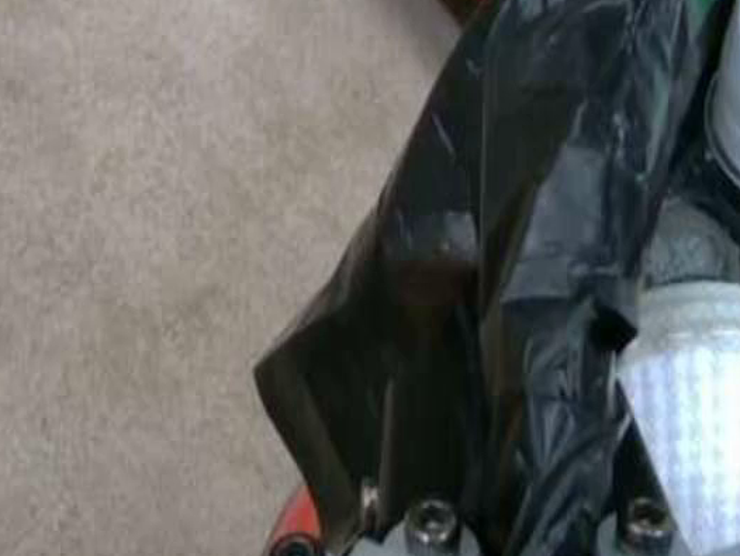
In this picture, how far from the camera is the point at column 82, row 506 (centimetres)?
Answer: 54.4 cm
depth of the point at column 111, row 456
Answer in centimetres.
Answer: 57.2 cm
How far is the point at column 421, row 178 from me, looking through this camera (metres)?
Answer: 0.111 m
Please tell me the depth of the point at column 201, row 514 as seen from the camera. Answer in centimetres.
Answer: 58.5 cm
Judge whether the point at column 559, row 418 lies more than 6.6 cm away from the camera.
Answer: yes
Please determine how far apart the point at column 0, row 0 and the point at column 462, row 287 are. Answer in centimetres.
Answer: 74.8 cm
